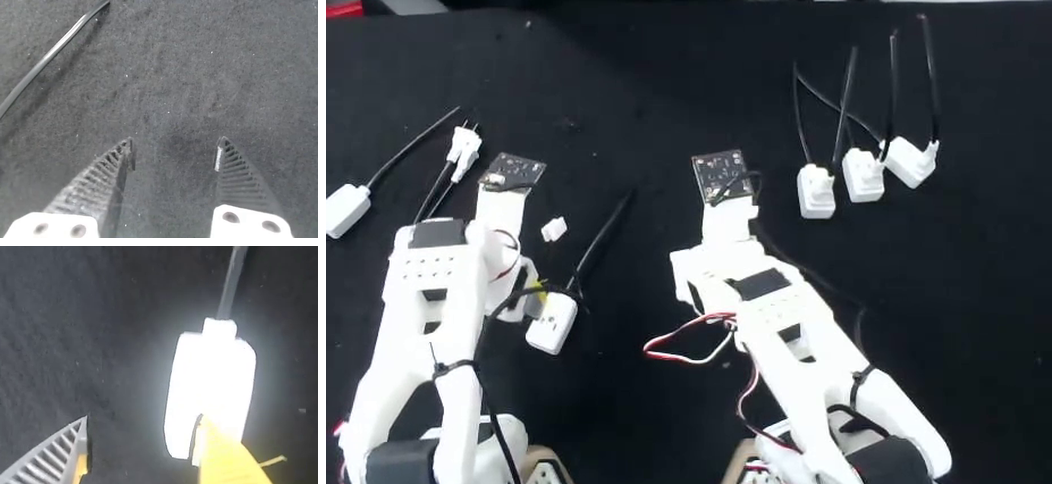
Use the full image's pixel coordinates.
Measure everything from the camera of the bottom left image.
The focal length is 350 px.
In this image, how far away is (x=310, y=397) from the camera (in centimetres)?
16.3

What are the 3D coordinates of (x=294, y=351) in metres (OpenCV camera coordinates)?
(0.058, -0.006, 0.156)

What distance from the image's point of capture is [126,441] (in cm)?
16.1

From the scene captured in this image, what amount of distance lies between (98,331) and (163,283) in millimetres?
33

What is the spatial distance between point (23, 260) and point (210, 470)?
4.07 inches

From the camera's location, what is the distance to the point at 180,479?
17.0 centimetres

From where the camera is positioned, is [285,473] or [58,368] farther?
[285,473]

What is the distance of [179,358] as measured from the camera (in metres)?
0.148

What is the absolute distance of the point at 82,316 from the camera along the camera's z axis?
0.465 ft

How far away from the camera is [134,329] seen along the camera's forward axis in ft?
0.478

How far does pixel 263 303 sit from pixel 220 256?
0.087 ft

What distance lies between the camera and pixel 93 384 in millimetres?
151

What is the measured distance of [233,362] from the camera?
0.476 feet

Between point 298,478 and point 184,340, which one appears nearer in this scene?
point 184,340

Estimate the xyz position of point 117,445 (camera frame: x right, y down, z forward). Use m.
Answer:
(-0.020, 0.038, 0.161)
